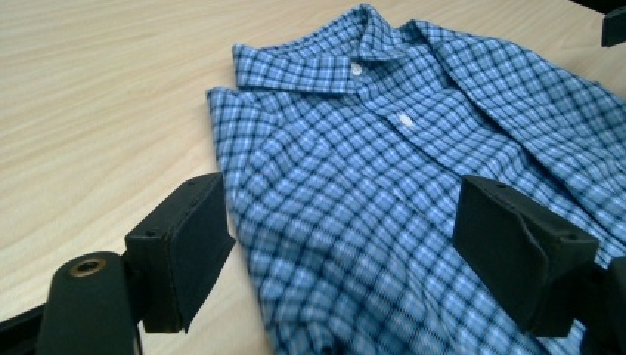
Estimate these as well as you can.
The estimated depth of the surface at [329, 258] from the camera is 134 millimeters.
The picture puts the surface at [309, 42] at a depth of 264 millimeters.
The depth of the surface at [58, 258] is 142 millimeters.
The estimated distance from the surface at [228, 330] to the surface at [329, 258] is 52 millimeters.
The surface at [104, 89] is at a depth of 213 millimeters.
